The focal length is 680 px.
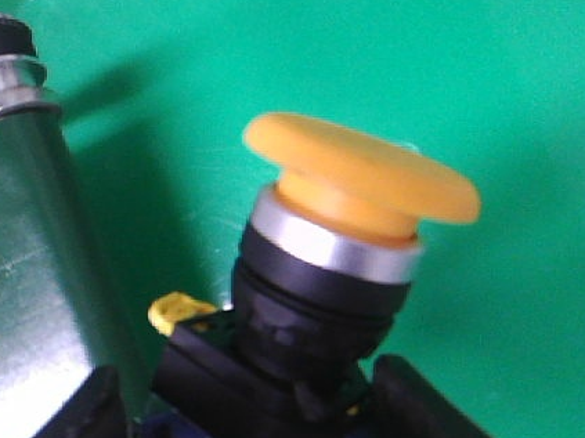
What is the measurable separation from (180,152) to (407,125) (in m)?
0.078

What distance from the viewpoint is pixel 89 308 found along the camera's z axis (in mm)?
170

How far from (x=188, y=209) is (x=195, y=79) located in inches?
1.83

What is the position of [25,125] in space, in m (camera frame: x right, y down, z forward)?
(-0.071, -0.025, 0.177)

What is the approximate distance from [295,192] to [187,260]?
0.438ft

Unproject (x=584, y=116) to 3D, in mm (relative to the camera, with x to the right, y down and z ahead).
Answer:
(92, -32, 226)

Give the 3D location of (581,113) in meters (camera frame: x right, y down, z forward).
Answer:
(0.091, -0.033, 0.226)

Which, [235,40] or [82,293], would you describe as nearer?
[82,293]

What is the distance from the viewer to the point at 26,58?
0.183 m

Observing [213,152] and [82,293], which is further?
[213,152]

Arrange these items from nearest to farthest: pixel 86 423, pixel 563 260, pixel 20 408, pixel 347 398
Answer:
pixel 86 423, pixel 347 398, pixel 20 408, pixel 563 260

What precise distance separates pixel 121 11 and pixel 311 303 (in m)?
0.179

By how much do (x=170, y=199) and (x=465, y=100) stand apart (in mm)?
104

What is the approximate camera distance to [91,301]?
171mm

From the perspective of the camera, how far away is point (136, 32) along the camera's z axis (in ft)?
0.799

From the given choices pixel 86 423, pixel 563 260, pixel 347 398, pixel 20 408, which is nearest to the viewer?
pixel 86 423

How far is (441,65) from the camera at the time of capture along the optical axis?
23.2 centimetres

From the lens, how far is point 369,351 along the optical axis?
0.110 m

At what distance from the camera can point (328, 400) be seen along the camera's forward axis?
10.8 cm

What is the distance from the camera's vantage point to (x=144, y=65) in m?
0.242

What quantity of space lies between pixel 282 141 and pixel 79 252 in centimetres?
9.0

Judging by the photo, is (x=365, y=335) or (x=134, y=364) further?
(x=134, y=364)

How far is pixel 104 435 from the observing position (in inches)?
3.71
